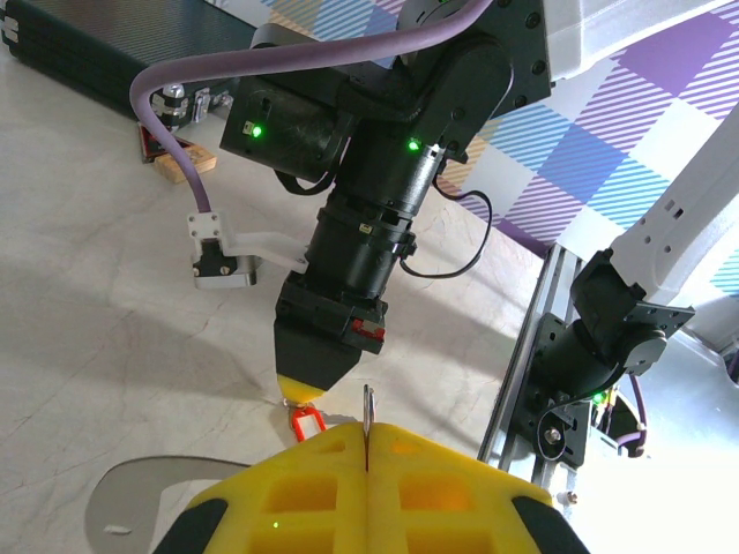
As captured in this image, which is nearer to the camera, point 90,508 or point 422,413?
point 90,508

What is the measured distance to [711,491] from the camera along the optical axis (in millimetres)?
450

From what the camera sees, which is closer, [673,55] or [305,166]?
[305,166]

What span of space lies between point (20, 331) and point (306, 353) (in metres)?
0.190

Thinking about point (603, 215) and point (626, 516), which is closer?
point (626, 516)

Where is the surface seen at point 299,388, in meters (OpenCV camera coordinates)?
(-0.042, 0.073, 0.303)

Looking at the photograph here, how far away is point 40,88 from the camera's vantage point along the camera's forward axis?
0.486 m

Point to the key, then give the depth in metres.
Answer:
(305, 424), 0.327 metres

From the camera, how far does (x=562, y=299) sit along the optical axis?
0.608m

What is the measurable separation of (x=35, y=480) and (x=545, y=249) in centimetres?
70.9

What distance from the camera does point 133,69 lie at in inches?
18.69

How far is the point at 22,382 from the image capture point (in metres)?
0.273

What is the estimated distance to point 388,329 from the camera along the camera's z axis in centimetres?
43.3

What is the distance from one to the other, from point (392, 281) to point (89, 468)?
12.51 inches

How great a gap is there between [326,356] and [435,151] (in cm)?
13.7

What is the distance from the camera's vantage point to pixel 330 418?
0.340 m

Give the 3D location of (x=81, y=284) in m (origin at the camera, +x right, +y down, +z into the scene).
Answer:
(-0.211, 0.004, 0.336)

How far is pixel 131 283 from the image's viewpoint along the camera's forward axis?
35.5cm
